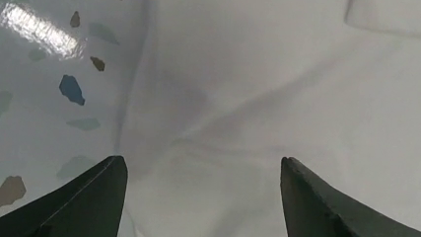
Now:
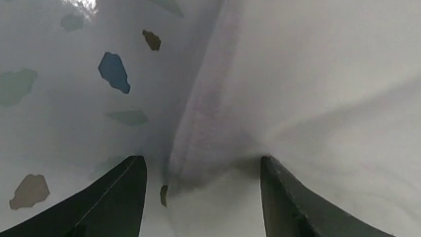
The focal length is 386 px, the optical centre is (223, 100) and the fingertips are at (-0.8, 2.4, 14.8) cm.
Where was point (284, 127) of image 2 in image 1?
[206, 123]
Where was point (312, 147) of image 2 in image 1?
[230, 136]
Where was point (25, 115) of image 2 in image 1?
[4, 128]
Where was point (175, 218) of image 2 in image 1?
[130, 205]
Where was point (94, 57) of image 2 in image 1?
[55, 79]
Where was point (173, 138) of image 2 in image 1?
[119, 137]
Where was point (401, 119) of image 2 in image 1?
[295, 109]
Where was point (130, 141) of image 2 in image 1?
[88, 143]
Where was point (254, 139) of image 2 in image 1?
[184, 134]
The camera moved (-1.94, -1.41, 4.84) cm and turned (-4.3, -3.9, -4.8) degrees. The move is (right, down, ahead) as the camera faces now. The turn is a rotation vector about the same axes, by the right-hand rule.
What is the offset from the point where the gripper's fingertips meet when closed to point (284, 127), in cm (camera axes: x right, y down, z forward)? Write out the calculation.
Same point in image 1: (206, 123)
Lens distortion: small
With the camera's turn undone = (206, 123) rotated by (4.3, 3.9, 4.8) degrees = (232, 94)
Disparity in x = 232 − 284 = -52 px
Pixels from centre = 232 − 223 = 9 px
Depth = (focal length × move right − pixels from centre × move ahead) ÷ disparity = (386 × (-1.94) − 9 × 4.84) ÷ (-52) = (-748.84 − 43.56) ÷ (-52) = -792.4 ÷ (-52) = 15.2 cm
Right of the camera = (x − centre x) × depth ÷ focal length = (284 − 223) × 15.2 ÷ 386 = 2.4 cm
Down from the camera = (y − centre y) × depth ÷ focal length = (127 − 100) × 15.2 ÷ 386 = 1.1 cm
Offset = (right, down, depth) − fingertips = (2.4, 1.1, 15.2) − (-0.8, 2.4, 14.8) = (3.2, -1.3, 0.4) cm
Between the fingers? maybe
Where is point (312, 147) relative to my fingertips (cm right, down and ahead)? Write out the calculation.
Same point in image 1: (230, 136)
Lens distortion: small
With the camera's turn undone = (230, 136) rotated by (4.3, 3.9, 4.8) degrees = (254, 109)
Disparity in x = 254 − 312 = -58 px
Pixels from centre = 254 − 223 = 31 px
Depth = (focal length × move right − pixels from centre × move ahead) ÷ disparity = (386 × (-1.94) − 31 × 4.84) ÷ (-58) = (-748.84 − 150.04) ÷ (-58) = -898.88 ÷ (-58) = 15.5 cm
Right of the camera = (x − centre x) × depth ÷ focal length = (312 − 223) × 15.5 ÷ 386 = 3.6 cm
Down from the camera = (y − centre y) × depth ÷ focal length = (147 − 100) × 15.5 ÷ 386 = 1.9 cm
Offset = (right, down, depth) − fingertips = (3.6, 1.9, 15.5) − (-0.8, 2.4, 14.8) = (4.4, -0.5, 0.7) cm
Between the fingers? maybe
